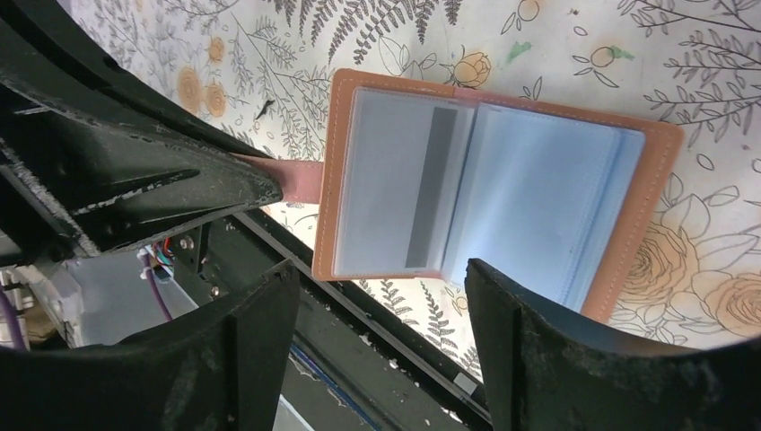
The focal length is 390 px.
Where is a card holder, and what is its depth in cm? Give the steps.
Pixel: (513, 181)
Opposite edges: (324, 172), (645, 224)
Size in pixels = sqrt((645 - 324)^2 + (224 - 172)^2) = 325 px
Real size: about 13.7 cm
Depth = focal length * real size / size in pixels = 390 * 13.7 / 325 = 16.4 cm
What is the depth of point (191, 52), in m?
0.328
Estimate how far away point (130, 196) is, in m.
0.155
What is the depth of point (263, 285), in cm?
11.2
